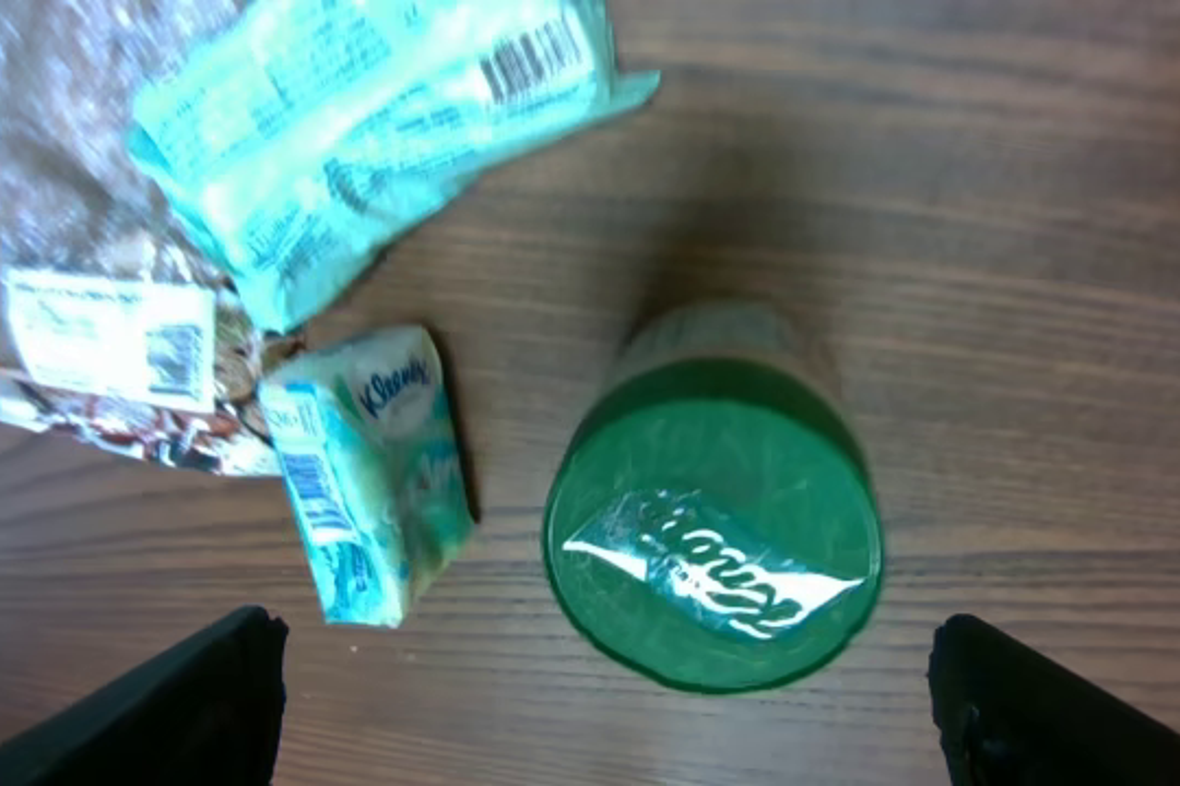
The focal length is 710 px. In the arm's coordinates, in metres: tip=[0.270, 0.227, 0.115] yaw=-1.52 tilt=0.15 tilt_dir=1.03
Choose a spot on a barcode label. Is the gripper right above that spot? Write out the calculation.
Barcode label: at (540, 55)
Spot straight below the gripper: (650, 516)
Error right in the image ≈ -0.034 m
Error up in the image ≈ 0.083 m
Image right, in the arm's axes = (cos(yaw), sin(yaw)) = (cos(-1.52), sin(-1.52)) = (0.051, -0.999)
Image up, in the arm's axes = (-sin(yaw), cos(yaw)) = (0.999, 0.051)
Move = error right × image right + error up × image up = -0.034 × (0.051, -0.999) + 0.083 × (0.999, 0.051) = (0.081, 0.038) m
Goal = tip + move = (0.270, 0.227) + (0.081, 0.038) = (0.351, 0.265) m
Length of the move = √(0.081² + 0.038²) = 0.089 m
Lined up (within 0.02 m)? 0.089 ≥ 0.02, so no
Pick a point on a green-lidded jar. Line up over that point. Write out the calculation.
Green-lidded jar: at (715, 544)
Spot straight below the gripper: (650, 516)
Error right in the image ≈ 0.012 m
Error up in the image ≈ -0.004 m
Image right, in the arm's axes = (cos(yaw), sin(yaw)) = (cos(-1.52), sin(-1.52)) = (0.051, -0.999)
Image up, in the arm's axes = (-sin(yaw), cos(yaw)) = (0.999, 0.051)
Move = error right × image right + error up × image up = 0.012 × (0.051, -0.999) + (-0.004) × (0.999, 0.051) = (-0.003, -0.012) m
Goal = tip + move = (0.270, 0.227) + (-0.003, -0.012) = (0.267, 0.215) m
Length of the move = √((-0.003)² + (-0.012)²) = 0.012 m
Lined up before the move (within 0.02 m)? 0.012 < 0.02, so yes
